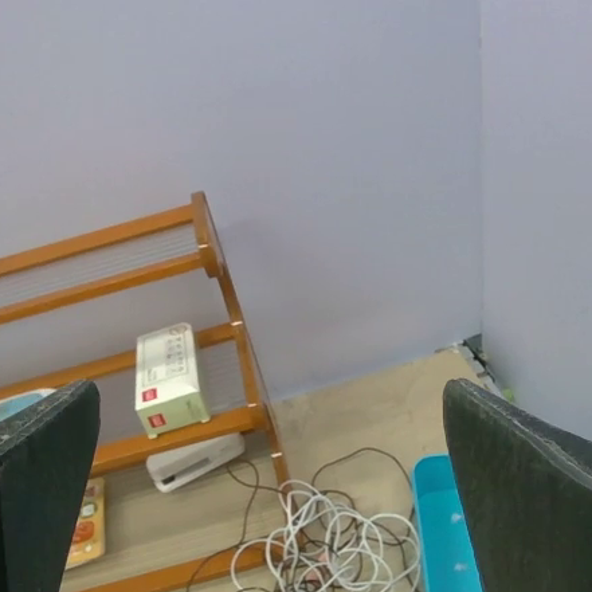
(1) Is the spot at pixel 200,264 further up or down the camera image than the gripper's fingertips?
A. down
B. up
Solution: B
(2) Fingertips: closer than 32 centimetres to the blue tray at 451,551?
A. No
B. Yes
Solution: A
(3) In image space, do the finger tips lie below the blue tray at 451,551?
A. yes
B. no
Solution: B
